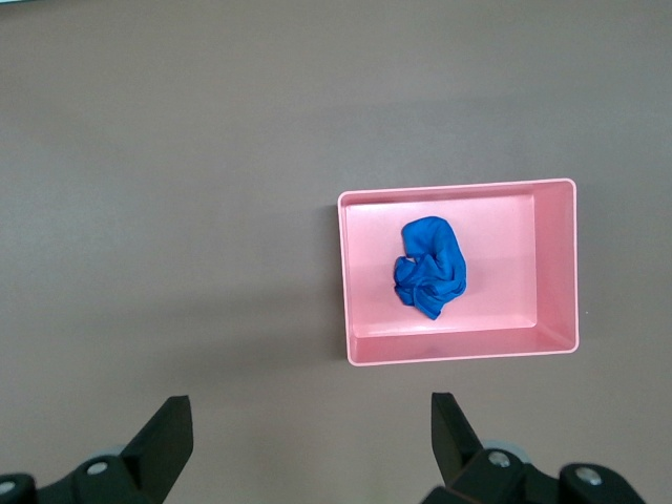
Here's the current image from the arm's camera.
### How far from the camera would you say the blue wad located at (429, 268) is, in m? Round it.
0.61 m

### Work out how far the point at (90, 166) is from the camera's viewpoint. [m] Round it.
0.65 m

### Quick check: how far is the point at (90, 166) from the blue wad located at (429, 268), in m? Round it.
0.56 m

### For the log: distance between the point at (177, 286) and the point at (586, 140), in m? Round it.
0.69 m

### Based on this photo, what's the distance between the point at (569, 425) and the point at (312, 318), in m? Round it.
0.46 m

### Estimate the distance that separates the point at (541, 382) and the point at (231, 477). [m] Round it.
0.54 m

